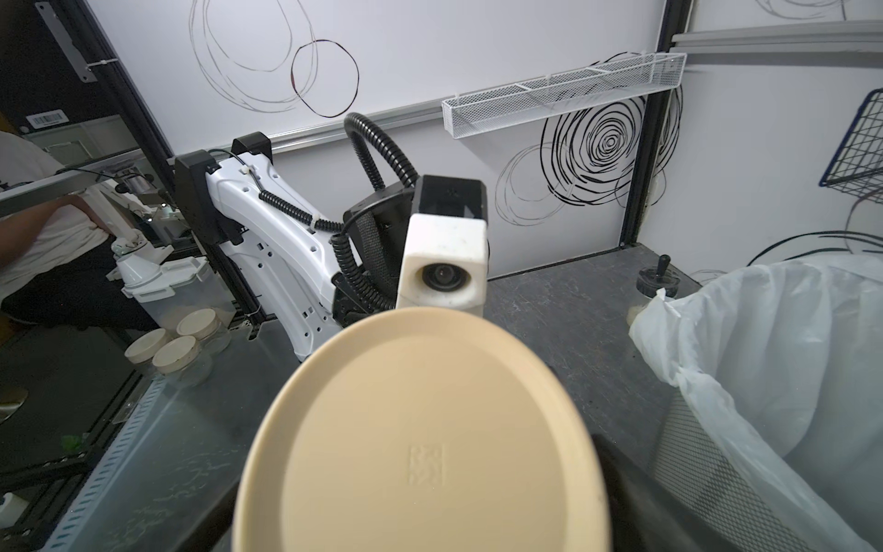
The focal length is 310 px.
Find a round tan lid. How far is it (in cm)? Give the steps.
Position in the image: (421, 445)
Edges: (259, 429), (585, 429)
Apparent size = 585 - 259 = 326 px
Real size ≈ 7.4 cm
Depth = focal length × real size / apparent size = 310 × 7.4 / 326 = 7.0 cm
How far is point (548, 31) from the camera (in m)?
0.594
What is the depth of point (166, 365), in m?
0.616
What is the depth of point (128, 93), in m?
0.530
